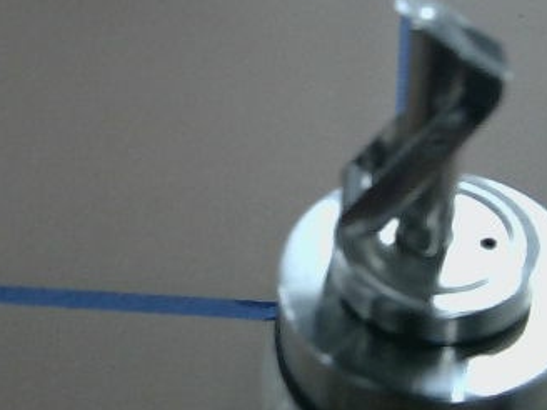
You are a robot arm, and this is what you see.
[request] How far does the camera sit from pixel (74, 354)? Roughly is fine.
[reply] The depth is 13 in.
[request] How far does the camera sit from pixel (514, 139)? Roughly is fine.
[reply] The depth is 16 in.
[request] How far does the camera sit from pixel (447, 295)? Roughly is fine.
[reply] The depth is 4 in.
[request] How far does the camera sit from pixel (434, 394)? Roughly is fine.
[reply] The depth is 4 in.
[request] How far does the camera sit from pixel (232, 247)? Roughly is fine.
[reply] The depth is 14 in.
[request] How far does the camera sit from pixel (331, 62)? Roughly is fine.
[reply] The depth is 19 in.
